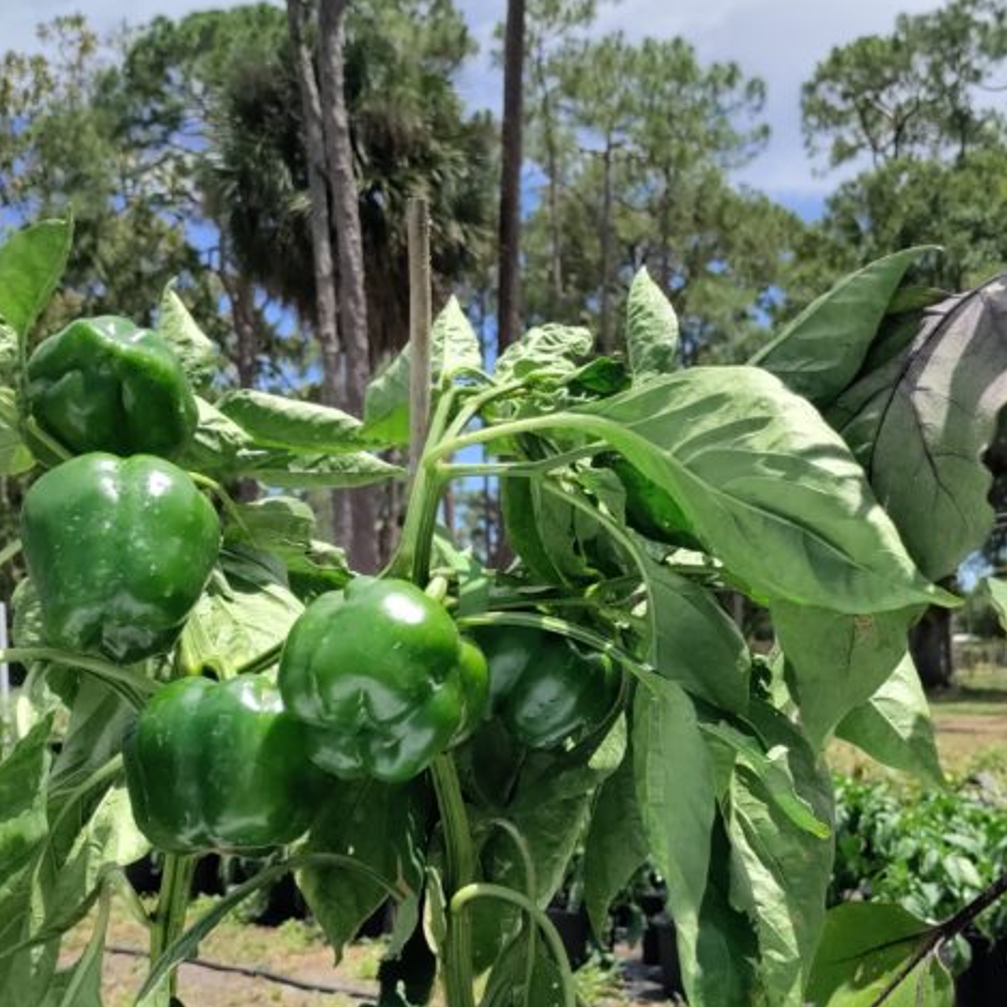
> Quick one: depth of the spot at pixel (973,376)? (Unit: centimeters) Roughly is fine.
Its depth is about 84 centimeters.
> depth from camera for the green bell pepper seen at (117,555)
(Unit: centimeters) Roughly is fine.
The green bell pepper seen at (117,555) sits about 81 centimeters away.
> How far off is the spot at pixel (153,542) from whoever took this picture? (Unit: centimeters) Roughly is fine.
About 81 centimeters from the camera.
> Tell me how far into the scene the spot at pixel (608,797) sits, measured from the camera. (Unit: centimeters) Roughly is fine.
The camera is 99 centimeters from the spot at pixel (608,797).
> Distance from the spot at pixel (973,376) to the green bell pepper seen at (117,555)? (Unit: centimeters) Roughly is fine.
I'd say 35 centimeters.
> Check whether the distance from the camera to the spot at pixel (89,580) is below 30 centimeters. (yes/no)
No
